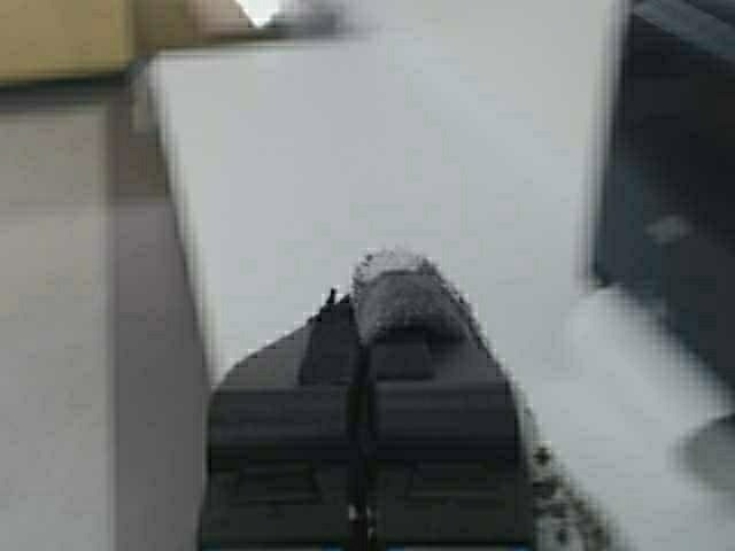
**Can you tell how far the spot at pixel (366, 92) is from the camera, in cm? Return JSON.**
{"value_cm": 148.0}

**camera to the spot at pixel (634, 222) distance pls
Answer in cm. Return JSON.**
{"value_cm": 63.4}

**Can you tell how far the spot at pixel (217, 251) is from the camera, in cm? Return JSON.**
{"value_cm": 102.3}

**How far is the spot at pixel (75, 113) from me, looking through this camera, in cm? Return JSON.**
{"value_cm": 312.9}

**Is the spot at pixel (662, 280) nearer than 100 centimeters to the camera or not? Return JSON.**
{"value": true}

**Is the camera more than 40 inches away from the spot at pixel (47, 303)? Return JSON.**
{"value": true}

